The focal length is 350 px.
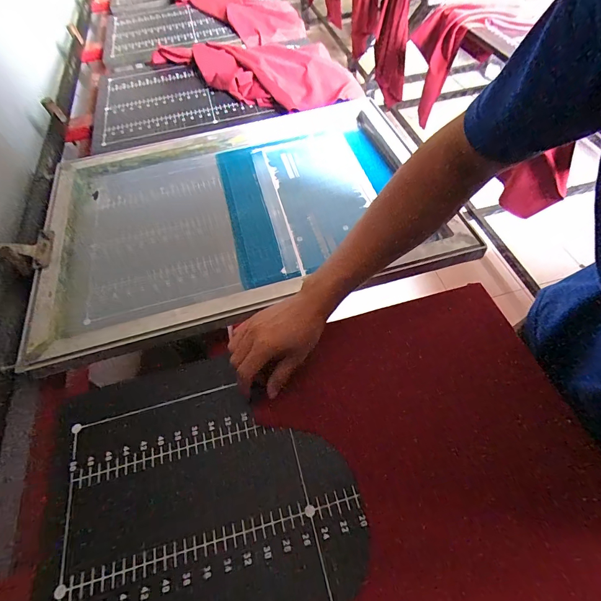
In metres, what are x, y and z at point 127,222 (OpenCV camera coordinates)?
(-0.316, -0.143, 0.654)

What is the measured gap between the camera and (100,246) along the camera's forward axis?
62.5 centimetres

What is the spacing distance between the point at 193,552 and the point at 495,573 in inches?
11.43

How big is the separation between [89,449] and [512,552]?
0.46 m

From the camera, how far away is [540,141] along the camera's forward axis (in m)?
0.31

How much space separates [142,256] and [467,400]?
54.3 centimetres

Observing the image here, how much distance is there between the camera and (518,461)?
374mm

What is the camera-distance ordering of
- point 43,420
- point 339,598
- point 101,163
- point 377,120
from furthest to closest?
point 377,120, point 101,163, point 43,420, point 339,598

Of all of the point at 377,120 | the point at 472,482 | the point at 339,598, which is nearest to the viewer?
the point at 339,598

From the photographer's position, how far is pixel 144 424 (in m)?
0.43

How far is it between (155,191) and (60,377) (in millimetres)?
389

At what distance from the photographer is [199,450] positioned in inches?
16.24

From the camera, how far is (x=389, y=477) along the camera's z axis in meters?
0.39

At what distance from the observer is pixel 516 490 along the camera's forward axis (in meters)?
0.36

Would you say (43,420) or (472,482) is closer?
(472,482)

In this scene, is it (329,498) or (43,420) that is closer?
(329,498)

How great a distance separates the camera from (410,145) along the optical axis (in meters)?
2.23

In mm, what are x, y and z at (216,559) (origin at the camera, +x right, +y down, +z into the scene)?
(-83, 256, 354)

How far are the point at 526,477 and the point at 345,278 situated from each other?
28.3cm

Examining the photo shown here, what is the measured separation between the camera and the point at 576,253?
1564mm

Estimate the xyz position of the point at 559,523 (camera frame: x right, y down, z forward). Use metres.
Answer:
(0.246, 0.211, 0.333)

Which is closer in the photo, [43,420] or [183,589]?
[183,589]

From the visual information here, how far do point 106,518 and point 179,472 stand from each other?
0.08m
